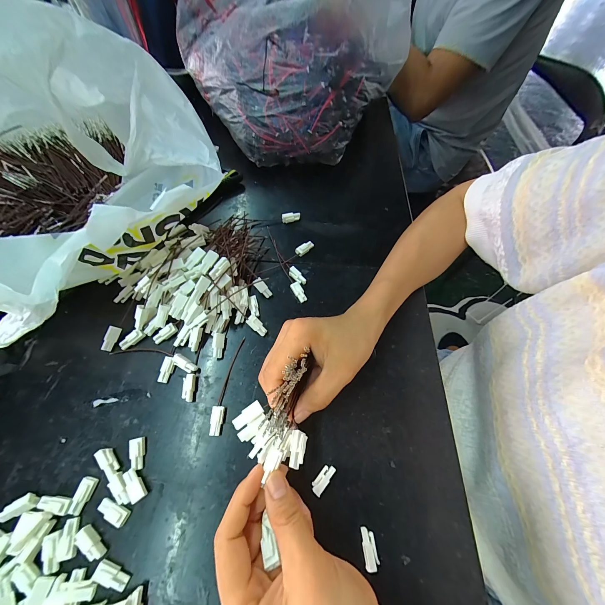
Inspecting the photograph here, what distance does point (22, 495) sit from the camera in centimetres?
21.1

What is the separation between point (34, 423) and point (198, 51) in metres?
0.48

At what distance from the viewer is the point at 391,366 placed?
0.907ft

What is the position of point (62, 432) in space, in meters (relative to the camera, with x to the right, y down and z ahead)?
(-0.219, 0.119, 0.235)

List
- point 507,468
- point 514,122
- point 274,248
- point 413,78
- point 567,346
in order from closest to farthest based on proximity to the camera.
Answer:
point 567,346
point 507,468
point 274,248
point 413,78
point 514,122

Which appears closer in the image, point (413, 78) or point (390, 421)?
point (390, 421)

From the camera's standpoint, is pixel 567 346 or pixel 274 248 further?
pixel 274 248

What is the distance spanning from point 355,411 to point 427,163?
2.596ft

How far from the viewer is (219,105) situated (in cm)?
36.7

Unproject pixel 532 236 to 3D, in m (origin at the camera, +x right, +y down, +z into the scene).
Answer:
(0.213, -0.061, 0.237)

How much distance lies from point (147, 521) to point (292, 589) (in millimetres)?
142

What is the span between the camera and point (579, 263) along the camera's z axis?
0.20m

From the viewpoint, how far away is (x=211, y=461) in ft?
0.75

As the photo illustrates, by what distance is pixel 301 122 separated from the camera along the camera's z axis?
0.35m

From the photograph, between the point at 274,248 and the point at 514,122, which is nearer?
the point at 274,248

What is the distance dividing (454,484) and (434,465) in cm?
2.1

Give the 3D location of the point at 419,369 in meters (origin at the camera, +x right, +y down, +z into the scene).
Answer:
(0.126, 0.072, 0.278)

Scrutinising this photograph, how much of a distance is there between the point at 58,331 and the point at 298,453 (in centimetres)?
34.6

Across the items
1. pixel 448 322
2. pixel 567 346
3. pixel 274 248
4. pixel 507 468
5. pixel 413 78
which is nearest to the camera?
pixel 567 346

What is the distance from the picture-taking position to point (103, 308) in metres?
0.35

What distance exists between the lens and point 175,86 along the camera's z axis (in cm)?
23.7

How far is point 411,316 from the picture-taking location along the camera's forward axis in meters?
0.31

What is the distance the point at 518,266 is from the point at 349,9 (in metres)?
0.37
